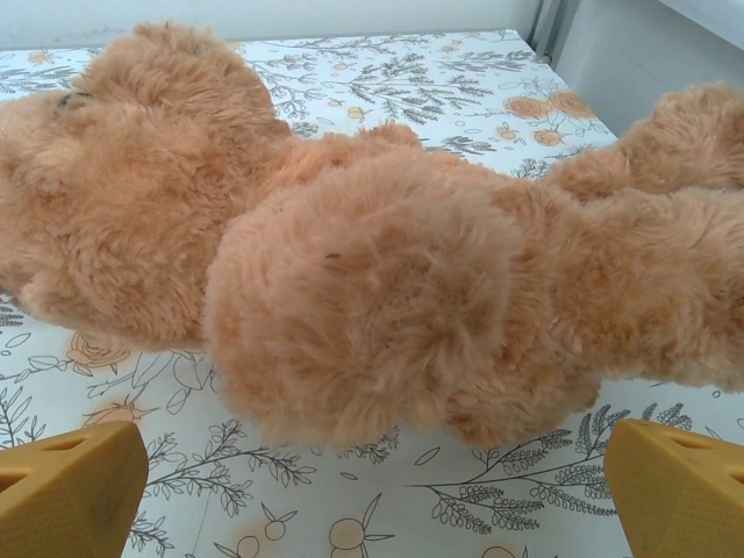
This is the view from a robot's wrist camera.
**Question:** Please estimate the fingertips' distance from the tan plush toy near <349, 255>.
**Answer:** Right now, the tan plush toy near <349, 255> is 0.050 metres from the gripper tips.

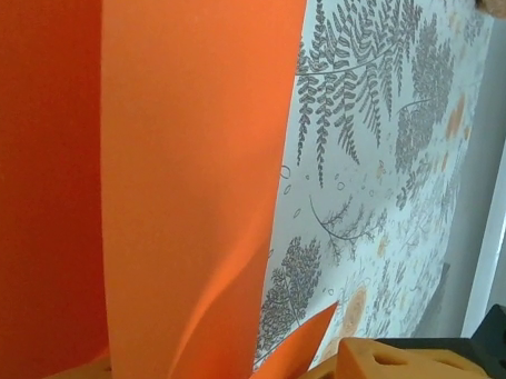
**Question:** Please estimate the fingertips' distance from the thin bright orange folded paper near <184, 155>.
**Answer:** Right now, the thin bright orange folded paper near <184, 155> is 0.047 metres from the gripper tips.

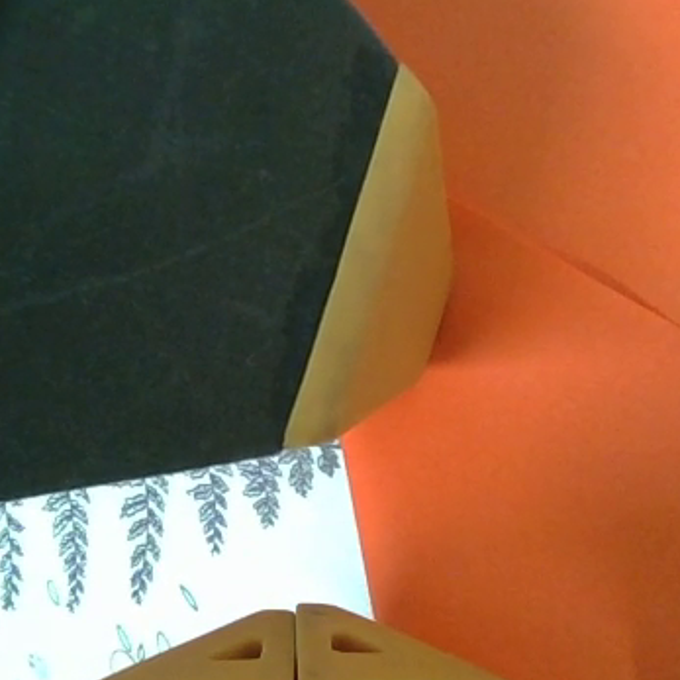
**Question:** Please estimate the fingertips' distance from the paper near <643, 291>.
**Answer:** Right now, the paper near <643, 291> is 0.059 metres from the gripper tips.

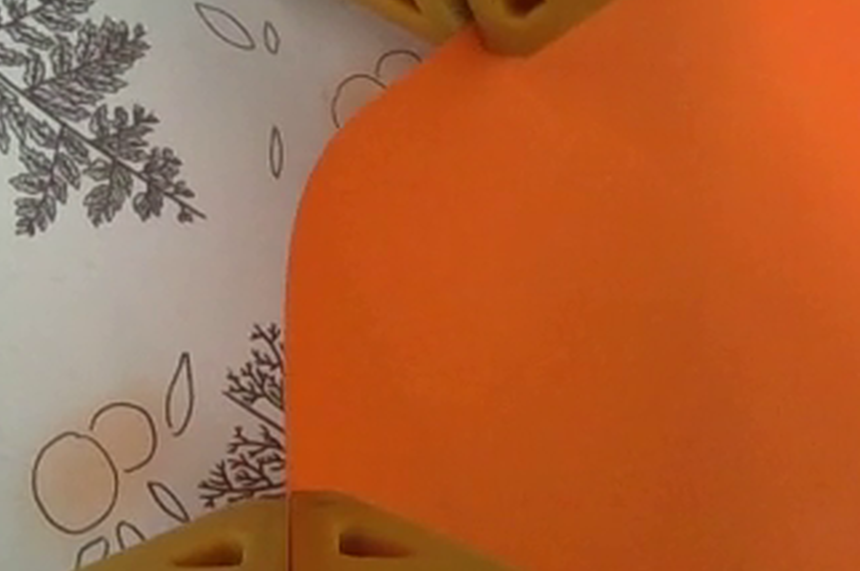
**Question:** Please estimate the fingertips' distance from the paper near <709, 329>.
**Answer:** Right now, the paper near <709, 329> is 0.074 metres from the gripper tips.

